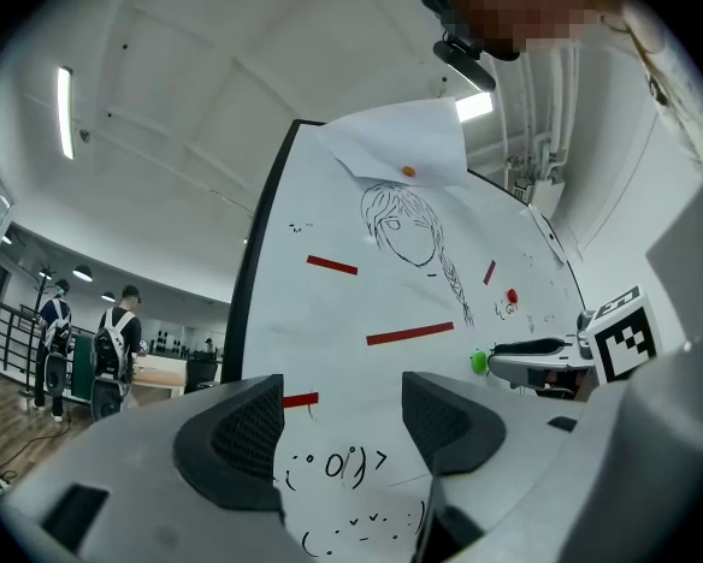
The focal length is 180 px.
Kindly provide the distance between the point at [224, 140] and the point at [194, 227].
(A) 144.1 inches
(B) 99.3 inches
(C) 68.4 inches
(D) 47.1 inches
C
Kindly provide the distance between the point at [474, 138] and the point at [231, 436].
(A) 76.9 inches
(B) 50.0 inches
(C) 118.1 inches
C
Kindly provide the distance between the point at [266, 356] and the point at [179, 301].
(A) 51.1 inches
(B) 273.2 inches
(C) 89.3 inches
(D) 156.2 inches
D
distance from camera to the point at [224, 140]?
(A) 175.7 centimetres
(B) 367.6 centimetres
A
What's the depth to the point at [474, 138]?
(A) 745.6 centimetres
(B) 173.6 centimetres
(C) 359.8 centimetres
B
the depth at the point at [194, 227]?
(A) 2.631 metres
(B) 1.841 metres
A
